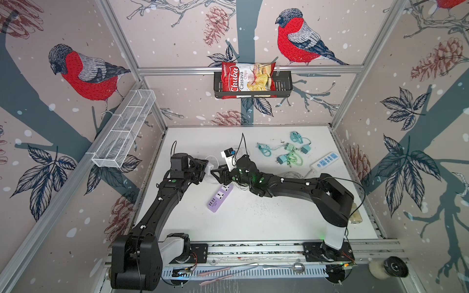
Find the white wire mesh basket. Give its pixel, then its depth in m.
(115, 147), 0.730 m
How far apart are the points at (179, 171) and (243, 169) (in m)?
0.232
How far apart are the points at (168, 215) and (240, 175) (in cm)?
27.9
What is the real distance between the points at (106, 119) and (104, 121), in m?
0.013
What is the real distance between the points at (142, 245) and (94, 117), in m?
0.574
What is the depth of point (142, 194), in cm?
97.8
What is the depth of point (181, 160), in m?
0.647
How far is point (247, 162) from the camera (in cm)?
65.9
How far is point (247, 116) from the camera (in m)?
1.252
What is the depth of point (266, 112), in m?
1.232
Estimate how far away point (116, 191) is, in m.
0.811
